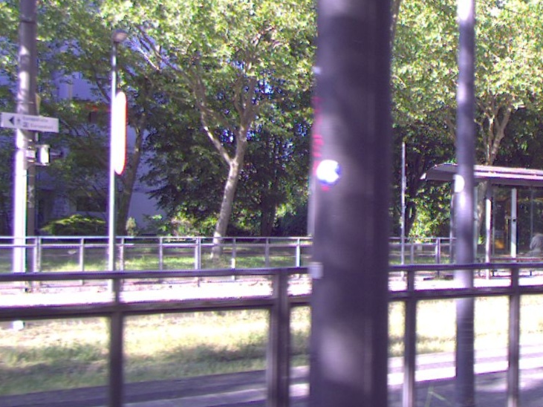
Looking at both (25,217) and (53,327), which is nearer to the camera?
(53,327)

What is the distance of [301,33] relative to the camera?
2.80m

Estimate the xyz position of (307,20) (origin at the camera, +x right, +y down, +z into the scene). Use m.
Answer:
(0.14, -0.67, 2.80)

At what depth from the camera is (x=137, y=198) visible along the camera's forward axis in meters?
52.2

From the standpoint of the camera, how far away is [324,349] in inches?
328

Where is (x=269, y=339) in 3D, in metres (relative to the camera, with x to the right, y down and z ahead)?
(-0.01, 1.56, 8.79)

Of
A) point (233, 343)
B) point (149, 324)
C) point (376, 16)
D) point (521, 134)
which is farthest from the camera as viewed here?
point (521, 134)

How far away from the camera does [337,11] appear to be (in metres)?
2.70

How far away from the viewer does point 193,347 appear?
843 cm

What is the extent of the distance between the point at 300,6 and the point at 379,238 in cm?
89

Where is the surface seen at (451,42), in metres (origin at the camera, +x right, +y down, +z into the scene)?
(1.01, -0.87, 4.01)

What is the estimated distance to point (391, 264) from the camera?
3.46 meters

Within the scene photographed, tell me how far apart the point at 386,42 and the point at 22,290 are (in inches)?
439

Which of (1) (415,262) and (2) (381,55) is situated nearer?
(2) (381,55)

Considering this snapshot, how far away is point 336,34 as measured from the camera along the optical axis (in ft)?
8.79

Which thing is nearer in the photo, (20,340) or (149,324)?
(20,340)

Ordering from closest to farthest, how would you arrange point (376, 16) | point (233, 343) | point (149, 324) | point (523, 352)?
point (376, 16) → point (523, 352) → point (233, 343) → point (149, 324)

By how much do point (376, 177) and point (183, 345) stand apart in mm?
6101

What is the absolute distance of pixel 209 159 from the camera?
34633mm

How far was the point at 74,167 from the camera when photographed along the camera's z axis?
4188 cm

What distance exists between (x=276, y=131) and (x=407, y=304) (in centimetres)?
3389

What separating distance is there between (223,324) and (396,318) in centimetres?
691

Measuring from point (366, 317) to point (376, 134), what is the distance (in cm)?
66
